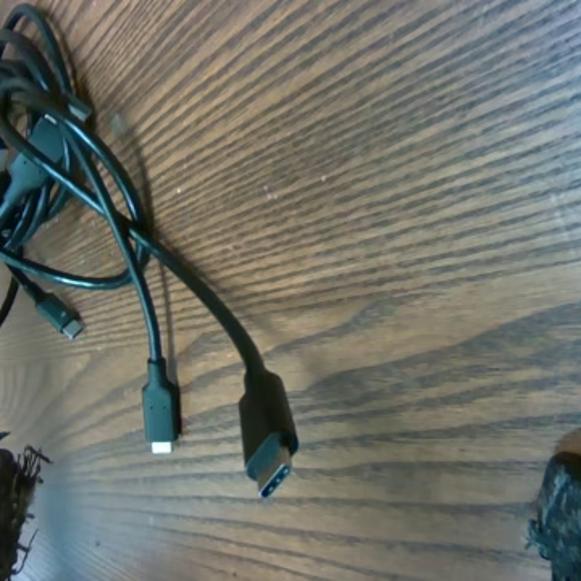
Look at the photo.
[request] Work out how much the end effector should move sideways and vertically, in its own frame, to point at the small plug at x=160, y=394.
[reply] left 1.9 inches / down 1.8 inches
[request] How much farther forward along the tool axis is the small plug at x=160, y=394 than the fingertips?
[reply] 3.5 inches
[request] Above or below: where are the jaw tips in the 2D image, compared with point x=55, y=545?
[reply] above
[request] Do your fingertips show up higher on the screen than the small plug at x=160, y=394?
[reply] no
